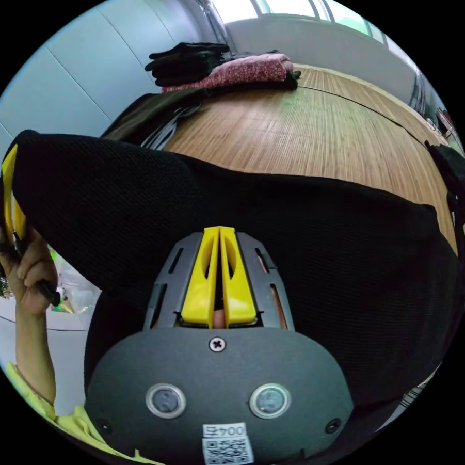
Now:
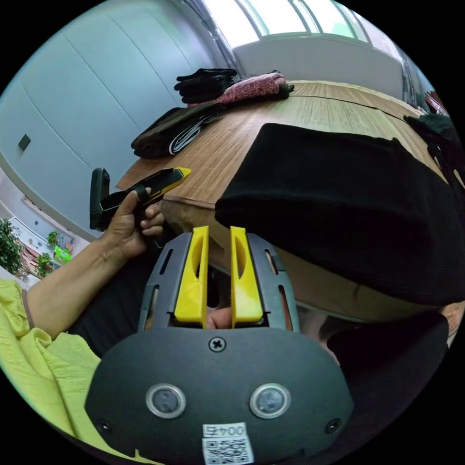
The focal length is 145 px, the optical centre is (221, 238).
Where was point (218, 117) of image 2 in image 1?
[201, 107]
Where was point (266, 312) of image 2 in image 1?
on the gripper
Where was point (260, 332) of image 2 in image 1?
on the gripper
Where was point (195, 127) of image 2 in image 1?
[170, 124]
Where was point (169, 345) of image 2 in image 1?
on the gripper
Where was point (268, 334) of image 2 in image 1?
on the gripper
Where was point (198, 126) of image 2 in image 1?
[174, 123]
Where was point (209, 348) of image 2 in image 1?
on the gripper
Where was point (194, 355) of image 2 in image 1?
on the gripper
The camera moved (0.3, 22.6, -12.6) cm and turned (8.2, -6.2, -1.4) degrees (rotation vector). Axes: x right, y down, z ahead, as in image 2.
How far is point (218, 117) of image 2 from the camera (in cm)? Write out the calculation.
In image 1: (201, 107)
Lens distortion: too large to triangulate
Depth ≈ 72.9 cm
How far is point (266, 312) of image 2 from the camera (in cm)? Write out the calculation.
In image 1: it moves with the camera, so can't triangulate
Depth ≈ 6.2 cm
